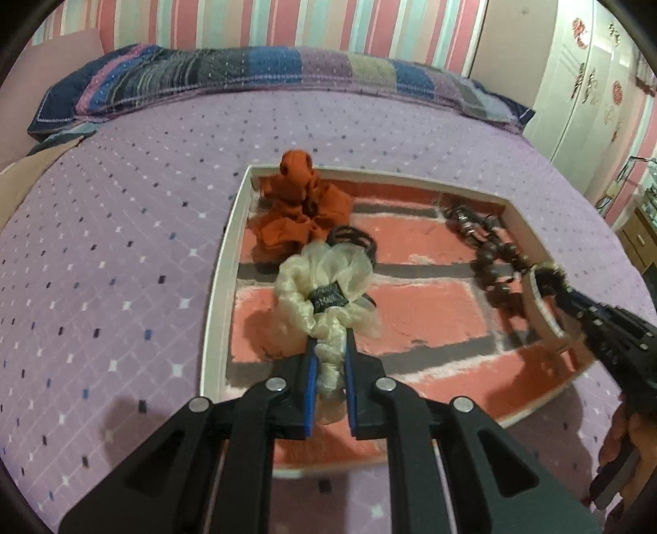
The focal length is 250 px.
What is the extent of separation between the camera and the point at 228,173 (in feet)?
0.886

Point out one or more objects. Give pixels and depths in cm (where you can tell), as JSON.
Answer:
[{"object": "cream scrunchie", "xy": [324, 283], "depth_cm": 12.4}, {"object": "orange scrunchie", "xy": [299, 205], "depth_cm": 18.7}, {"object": "black hair tie", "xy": [352, 238]}, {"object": "shallow white tray", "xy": [223, 263], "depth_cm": 14.9}]

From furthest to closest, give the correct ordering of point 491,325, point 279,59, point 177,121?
1. point 279,59
2. point 177,121
3. point 491,325

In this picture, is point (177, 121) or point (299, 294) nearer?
point (299, 294)

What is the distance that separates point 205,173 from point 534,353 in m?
0.404

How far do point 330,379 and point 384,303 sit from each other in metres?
0.098

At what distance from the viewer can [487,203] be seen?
272 mm

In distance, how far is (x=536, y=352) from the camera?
16.3 centimetres

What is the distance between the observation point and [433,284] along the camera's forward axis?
0.646 feet

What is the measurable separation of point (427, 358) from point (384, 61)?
94.1cm

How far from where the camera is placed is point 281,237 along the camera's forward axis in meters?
0.169

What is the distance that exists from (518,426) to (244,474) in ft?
0.632

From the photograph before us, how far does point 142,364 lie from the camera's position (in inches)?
4.88

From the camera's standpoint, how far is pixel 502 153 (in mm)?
536

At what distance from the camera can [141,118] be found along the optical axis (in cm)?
42.6

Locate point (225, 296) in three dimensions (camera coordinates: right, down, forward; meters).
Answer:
(-0.063, 0.017, 0.145)

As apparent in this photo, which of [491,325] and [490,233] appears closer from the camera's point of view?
[491,325]

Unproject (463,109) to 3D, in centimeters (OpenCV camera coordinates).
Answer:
(53.7, -64.0, 75.6)
